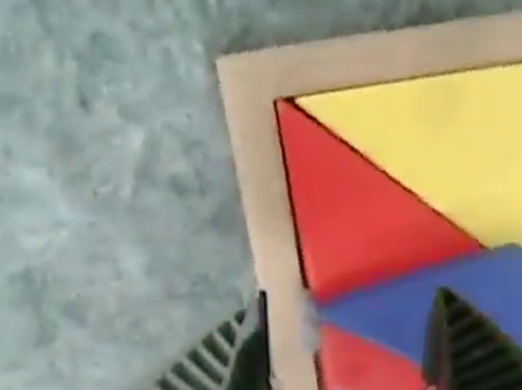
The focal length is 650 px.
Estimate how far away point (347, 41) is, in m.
0.138
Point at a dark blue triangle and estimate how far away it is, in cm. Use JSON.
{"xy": [386, 312], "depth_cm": 15.6}
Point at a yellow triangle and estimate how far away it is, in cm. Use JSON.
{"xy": [515, 149], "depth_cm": 14.8}
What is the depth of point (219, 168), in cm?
14.5
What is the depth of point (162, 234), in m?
0.150
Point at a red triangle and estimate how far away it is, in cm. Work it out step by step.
Position in the image: (366, 231)
Edges: (305, 270), (380, 171)
Apparent size = √((380 - 305)² + (270 - 171)²) = 124 px
Actual size ≈ 2.9 cm
Depth = focal length · actual size / apparent size = 650 · 2.9 / 124 = 15.2 cm
